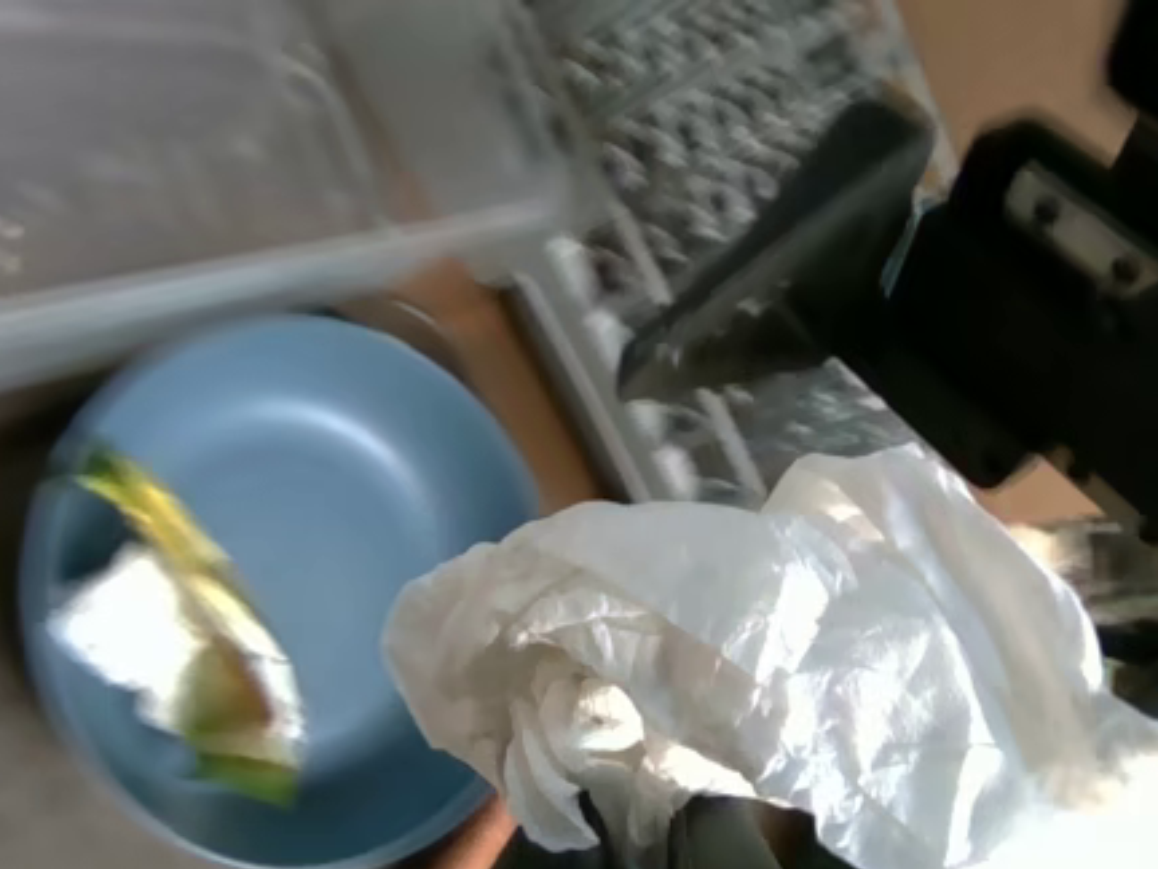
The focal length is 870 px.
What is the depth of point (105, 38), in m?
0.339
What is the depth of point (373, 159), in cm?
42.6
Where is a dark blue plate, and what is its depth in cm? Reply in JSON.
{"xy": [336, 457], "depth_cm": 37.3}
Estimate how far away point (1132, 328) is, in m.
0.163
